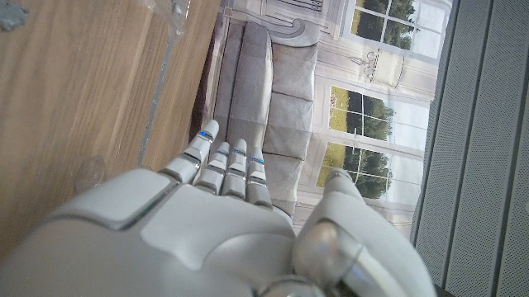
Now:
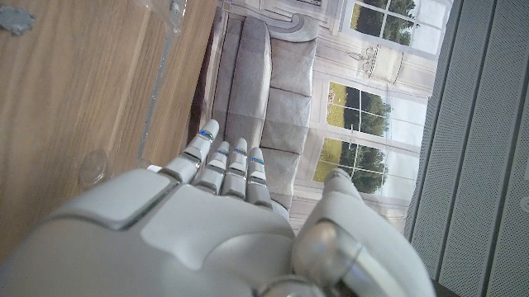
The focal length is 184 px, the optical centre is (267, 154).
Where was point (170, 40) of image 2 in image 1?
[172, 44]
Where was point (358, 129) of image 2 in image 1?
[361, 133]
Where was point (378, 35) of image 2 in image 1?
[378, 39]
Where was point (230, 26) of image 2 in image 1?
[231, 32]
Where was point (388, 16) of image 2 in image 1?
[389, 21]
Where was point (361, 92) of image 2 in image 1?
[363, 96]
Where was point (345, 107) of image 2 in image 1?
[347, 111]
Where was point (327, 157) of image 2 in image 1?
[331, 162]
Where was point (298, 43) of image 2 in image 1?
[299, 48]
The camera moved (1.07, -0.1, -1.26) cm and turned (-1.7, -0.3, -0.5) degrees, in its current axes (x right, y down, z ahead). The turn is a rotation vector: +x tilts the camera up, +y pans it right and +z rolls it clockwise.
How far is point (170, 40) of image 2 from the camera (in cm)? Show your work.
Same point in image 1: (172, 44)
Lens distortion: small, but non-square pixels can throw off triangulation
Depth by eye ≈ 34.5 cm
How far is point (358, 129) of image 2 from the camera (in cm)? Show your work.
Same point in image 1: (361, 133)
Lens distortion: small
Corrected for the turn = (361, 133) rotated by (1.7, 0.3, 0.5) degrees = (363, 128)
Shift in x = 363 - 358 = 5 px, too small to triangulate
Depth by eye ≈ 65.7 cm
